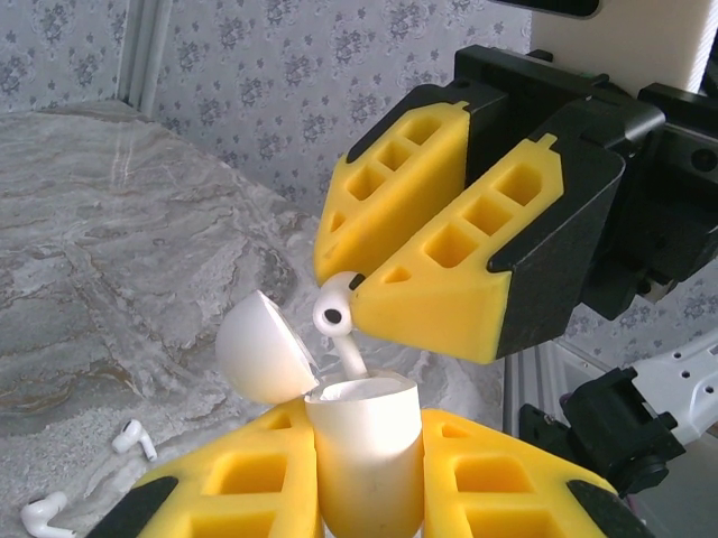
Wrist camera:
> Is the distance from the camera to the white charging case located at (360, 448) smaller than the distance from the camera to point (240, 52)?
yes
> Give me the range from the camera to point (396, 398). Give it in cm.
approximately 7.5 centimetres
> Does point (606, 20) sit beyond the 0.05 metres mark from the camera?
yes
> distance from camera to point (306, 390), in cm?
approximately 8.4 centimetres
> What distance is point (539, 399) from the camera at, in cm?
approximately 57.3 centimetres
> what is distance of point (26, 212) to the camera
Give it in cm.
approximately 43.1 centimetres
